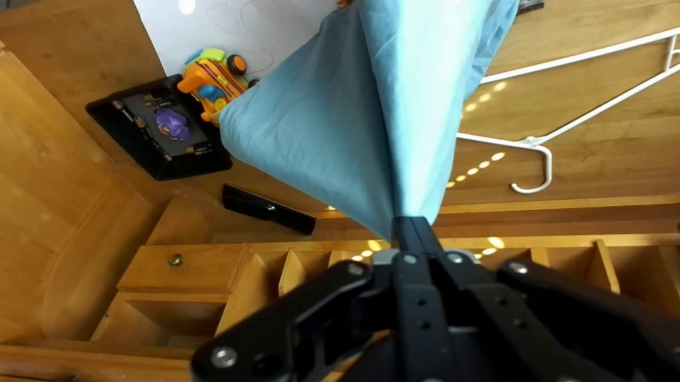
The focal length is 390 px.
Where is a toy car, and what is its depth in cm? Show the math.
Position in the image: (213, 81)
Opposite edges: (197, 99), (236, 54)
Apparent span = √((236 - 197)² + (99 - 54)²) = 60 px
Physical span ≈ 8.2 cm
Depth = focal length · physical span / apparent span = 390 · 8.2 / 60 = 53.3 cm
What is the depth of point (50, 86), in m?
0.639
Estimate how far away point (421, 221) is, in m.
0.160
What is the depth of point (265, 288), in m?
0.635
